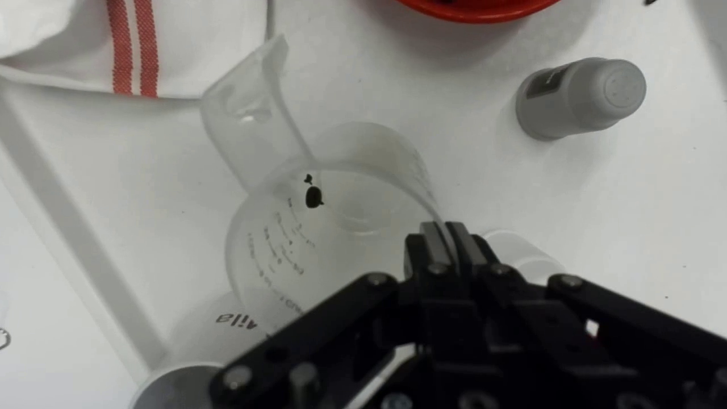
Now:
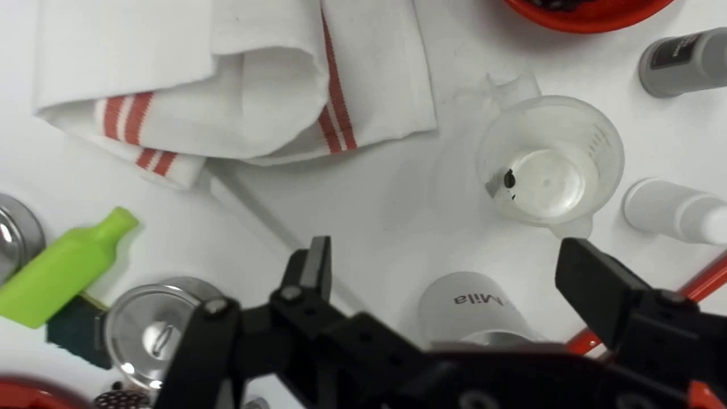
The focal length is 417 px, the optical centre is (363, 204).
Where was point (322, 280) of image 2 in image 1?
on the gripper
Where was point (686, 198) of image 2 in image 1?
[528, 255]
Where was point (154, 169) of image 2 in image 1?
out of view
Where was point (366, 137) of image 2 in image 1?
[172, 88]
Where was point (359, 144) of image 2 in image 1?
[160, 94]
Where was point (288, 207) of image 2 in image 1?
[66, 154]
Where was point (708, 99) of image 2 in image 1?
[588, 155]
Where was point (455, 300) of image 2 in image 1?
[219, 317]
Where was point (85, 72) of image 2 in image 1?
out of view
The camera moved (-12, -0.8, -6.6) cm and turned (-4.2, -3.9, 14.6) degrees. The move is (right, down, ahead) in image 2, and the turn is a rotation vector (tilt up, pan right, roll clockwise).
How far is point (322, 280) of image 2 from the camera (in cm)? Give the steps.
Same point in image 1: it moves with the camera, so can't triangulate
Depth by eye ≈ 12.7 cm
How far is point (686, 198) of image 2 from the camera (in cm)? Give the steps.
Same point in image 1: (528, 255)
Lens distortion: small
Corrected for the turn = (528, 255) rotated by (4.2, 3.9, -14.6) degrees = (565, 178)
Parallax in x = 565 − 686 = -121 px
Pixels from centre = 565 − 363 = 202 px
Depth = (focal length × move right − pixels from centre × move ahead) ÷ parallax = (417 × (-12) − 202 × (-6.6)) ÷ (-121) = (-5004 − (-1333.2)) ÷ (-121) = -3670.8 ÷ (-121) = 30.3 cm
